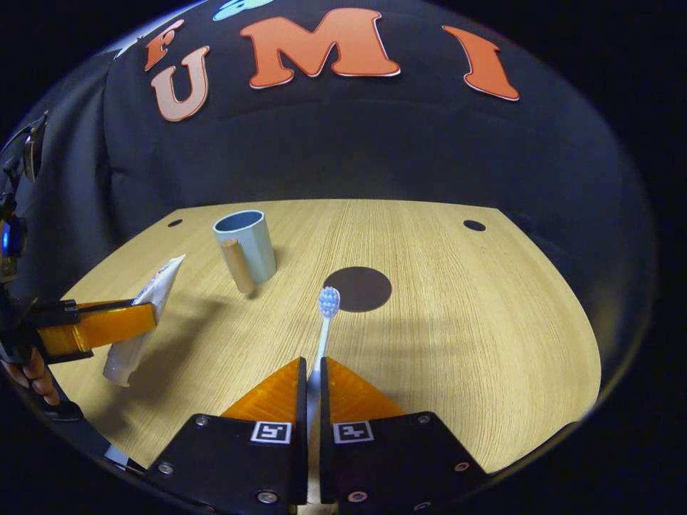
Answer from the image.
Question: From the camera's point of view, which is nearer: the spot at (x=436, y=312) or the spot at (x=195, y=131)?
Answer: spot at (x=436, y=312)

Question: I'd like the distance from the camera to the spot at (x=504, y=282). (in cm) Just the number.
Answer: 29

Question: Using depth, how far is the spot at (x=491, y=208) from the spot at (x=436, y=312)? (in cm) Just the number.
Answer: 47

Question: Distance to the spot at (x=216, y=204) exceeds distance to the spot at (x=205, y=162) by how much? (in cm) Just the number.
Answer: 10

